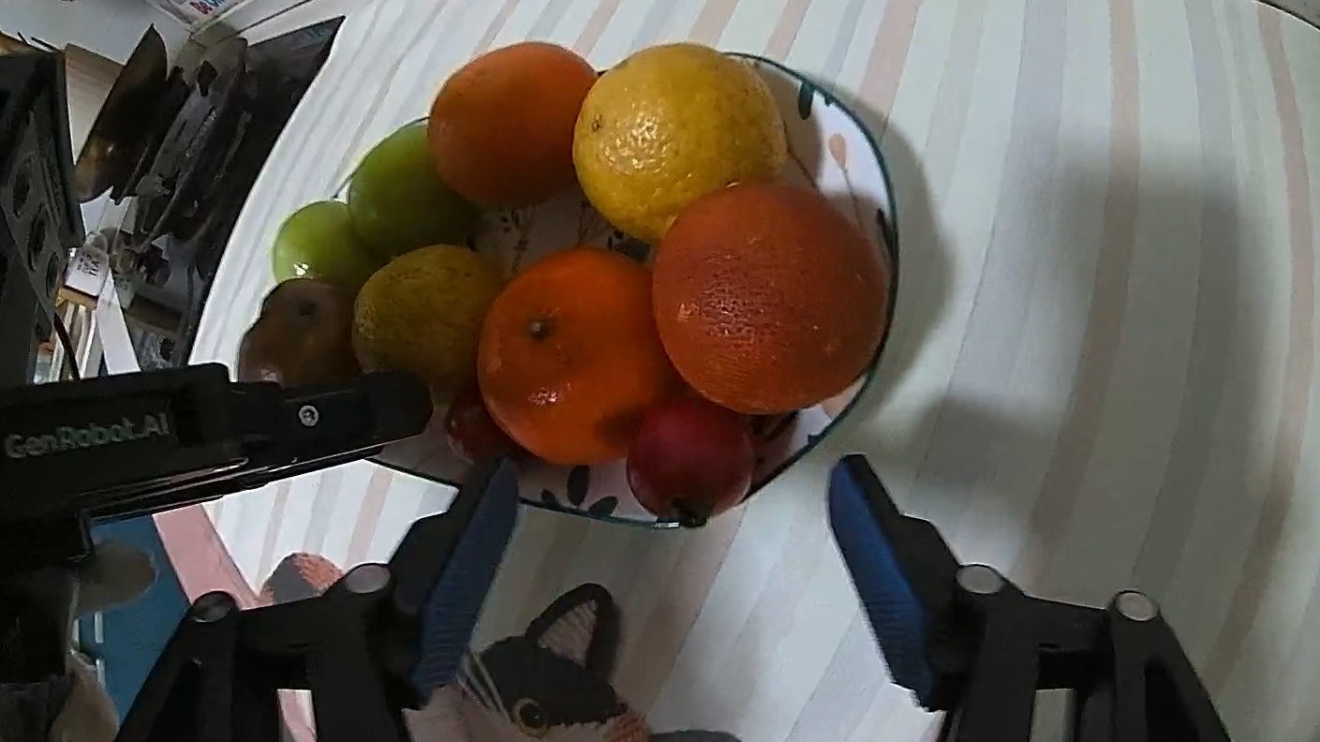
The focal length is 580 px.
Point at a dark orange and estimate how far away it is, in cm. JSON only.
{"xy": [572, 364], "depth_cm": 14.2}
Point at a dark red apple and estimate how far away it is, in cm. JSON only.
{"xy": [692, 453], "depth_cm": 12.8}
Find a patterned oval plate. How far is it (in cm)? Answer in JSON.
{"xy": [833, 153], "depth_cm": 16.5}
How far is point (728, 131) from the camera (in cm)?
14.1
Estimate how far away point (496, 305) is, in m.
0.158
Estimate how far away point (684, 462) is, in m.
0.128
